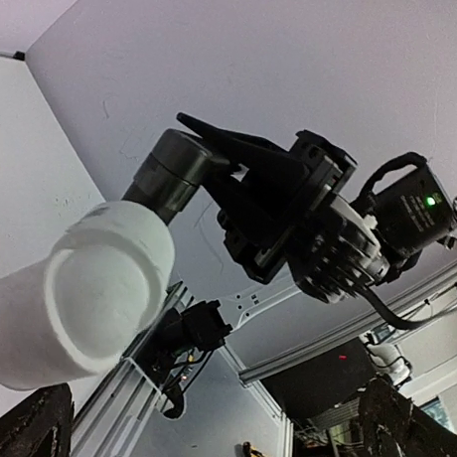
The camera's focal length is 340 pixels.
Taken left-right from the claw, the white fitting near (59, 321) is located 3.4 centimeters to the left.
